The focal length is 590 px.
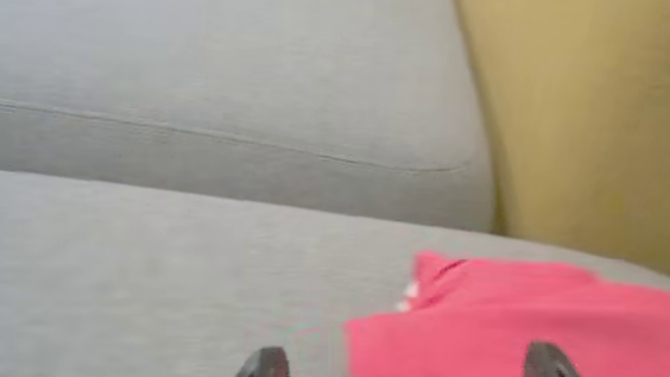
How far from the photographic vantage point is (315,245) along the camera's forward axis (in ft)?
0.948

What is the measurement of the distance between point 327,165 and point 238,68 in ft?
0.352

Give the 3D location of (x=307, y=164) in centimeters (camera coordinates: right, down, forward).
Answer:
(-2.0, -1.7, 46.3)

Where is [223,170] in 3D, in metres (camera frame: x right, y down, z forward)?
(-0.083, -0.012, 0.466)

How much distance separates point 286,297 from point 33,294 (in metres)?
0.099

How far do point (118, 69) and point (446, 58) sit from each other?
275 mm

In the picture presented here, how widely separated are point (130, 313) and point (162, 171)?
242 mm

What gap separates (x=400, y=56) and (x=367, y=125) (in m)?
0.103

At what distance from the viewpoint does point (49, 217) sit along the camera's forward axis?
0.290 meters

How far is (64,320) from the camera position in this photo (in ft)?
0.749

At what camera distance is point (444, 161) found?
465mm

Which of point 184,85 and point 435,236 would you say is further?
point 184,85

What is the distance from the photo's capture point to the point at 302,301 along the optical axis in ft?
0.821

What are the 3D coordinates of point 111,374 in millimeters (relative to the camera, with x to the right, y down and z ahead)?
(-79, 65, 206)

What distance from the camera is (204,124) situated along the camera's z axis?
464 mm

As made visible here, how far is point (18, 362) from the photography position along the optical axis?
0.208 meters

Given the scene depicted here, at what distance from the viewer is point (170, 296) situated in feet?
0.806

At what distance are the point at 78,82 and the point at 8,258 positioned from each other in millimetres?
244

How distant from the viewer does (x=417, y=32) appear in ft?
1.954
